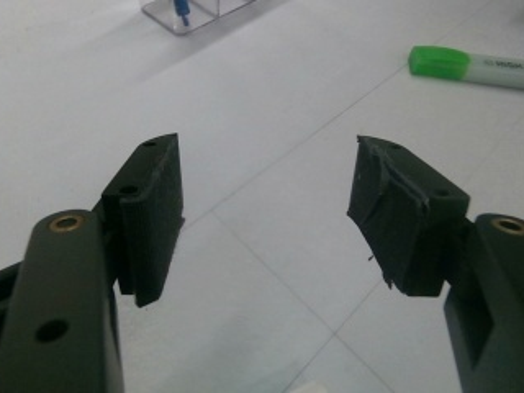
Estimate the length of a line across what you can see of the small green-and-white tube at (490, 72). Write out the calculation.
True size ≈ 2.3 cm
Edge pixels: (489, 84), (493, 55)
Apparent size = sqrt((493 - 489)^2 + (84 - 55)^2) = 29 px
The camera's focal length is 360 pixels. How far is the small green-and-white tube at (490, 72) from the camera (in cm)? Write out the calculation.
Depth = focal length * true size / apparent size = 360 * 2.3 / 29 = 28.6 cm
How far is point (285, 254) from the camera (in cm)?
19.3
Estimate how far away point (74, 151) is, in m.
0.223
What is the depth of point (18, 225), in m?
0.194
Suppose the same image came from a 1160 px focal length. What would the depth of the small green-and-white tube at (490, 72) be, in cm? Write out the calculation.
Depth = focal length * true size / apparent size = 1160 * 2.3 / 29 = 92.0 cm
